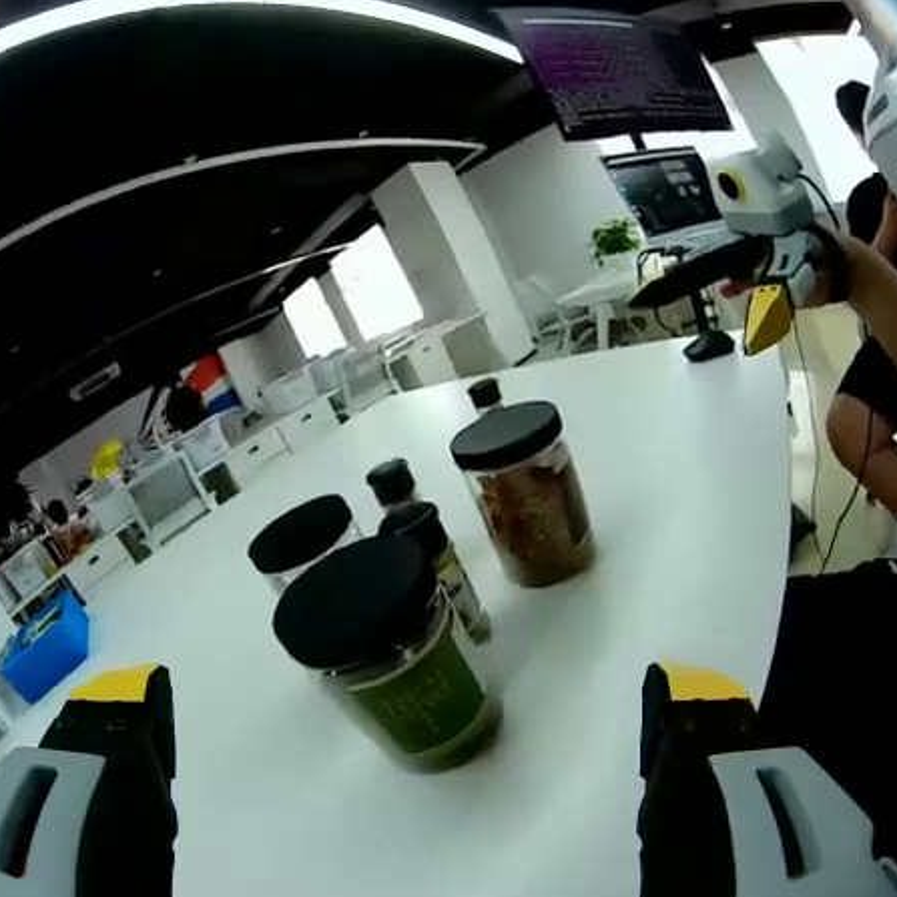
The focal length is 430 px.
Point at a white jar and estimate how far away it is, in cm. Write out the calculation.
Location: (302, 538)
Endpoints: (257, 572), (347, 505)
Span in pixels = sqrt((347 - 257)^2 + (572 - 505)^2) = 112 px
Physical span: about 8.2 cm
Depth = focal length * physical span / span in pixels = 430 * 8.2 / 112 = 31.5 cm
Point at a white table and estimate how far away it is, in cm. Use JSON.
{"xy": [673, 504], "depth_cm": 31.4}
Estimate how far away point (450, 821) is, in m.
0.166
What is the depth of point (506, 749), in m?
0.197
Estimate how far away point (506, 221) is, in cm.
458.3
